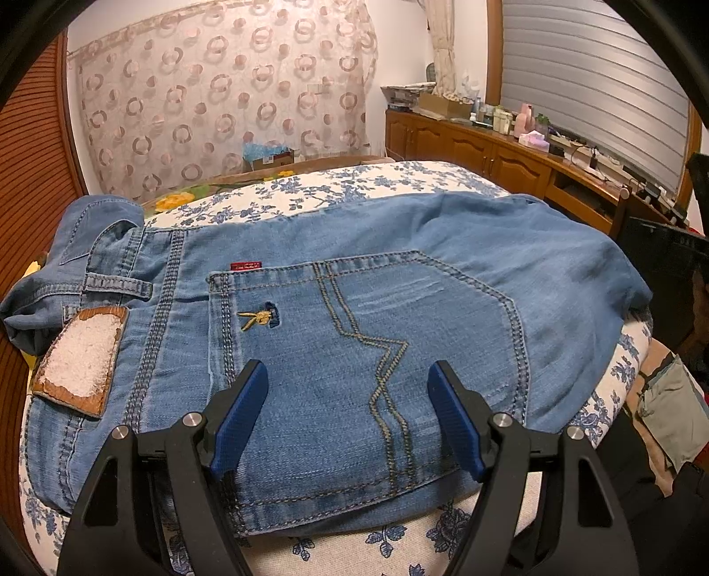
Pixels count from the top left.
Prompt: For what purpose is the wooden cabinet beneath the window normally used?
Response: Storing household items

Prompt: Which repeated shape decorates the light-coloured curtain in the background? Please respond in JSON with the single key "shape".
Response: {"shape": "circle"}

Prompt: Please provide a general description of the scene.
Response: A blue denim garment lies spread across a surface covered with white fabric bearing a blue floral pattern, with two dark gripper fingers in the foreground. Behind it, a patterned curtain hangs on the left, and a wooden cabinet holding assorted items stands beneath a shuttered window on the right.

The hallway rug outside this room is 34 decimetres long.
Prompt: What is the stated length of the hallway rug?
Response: The hallway rug is stated to be 34 decimetres long.

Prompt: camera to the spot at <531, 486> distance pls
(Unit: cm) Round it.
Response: About 9 cm from the camera.

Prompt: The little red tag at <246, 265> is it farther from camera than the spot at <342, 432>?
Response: Yes

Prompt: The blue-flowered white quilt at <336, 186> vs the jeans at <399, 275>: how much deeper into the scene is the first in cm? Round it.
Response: Just about 19 cm.

